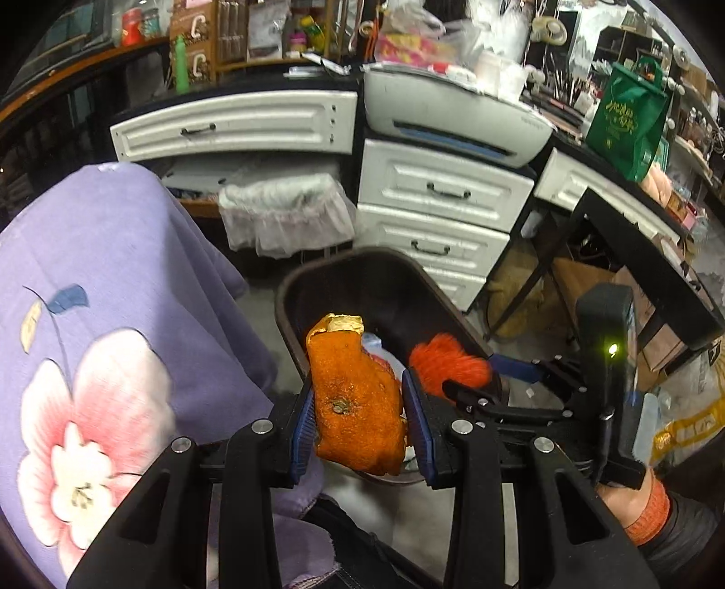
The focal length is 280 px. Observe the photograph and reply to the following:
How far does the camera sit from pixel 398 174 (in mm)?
581

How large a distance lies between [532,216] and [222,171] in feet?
3.462

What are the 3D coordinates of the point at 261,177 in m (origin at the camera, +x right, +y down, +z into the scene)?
(-0.275, -0.342, 0.658)

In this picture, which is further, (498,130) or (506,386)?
(498,130)

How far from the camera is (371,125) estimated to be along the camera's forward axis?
499mm

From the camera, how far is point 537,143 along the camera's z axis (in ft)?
1.398

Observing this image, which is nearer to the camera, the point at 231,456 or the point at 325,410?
the point at 231,456

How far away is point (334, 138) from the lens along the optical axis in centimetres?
52.0

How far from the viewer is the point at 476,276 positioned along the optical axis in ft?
2.601

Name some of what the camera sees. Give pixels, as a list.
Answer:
- bin (295, 312)

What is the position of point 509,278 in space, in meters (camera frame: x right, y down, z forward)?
(0.495, -0.088, 0.843)

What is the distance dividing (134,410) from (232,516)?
7.6 centimetres

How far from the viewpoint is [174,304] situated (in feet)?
0.418

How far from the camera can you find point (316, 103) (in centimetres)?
45.5

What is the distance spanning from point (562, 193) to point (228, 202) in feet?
2.862

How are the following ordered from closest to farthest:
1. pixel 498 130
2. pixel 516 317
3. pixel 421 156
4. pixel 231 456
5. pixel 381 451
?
pixel 231 456, pixel 381 451, pixel 498 130, pixel 421 156, pixel 516 317

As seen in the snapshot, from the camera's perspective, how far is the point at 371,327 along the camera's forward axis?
0.502 meters

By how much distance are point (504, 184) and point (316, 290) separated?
506 mm
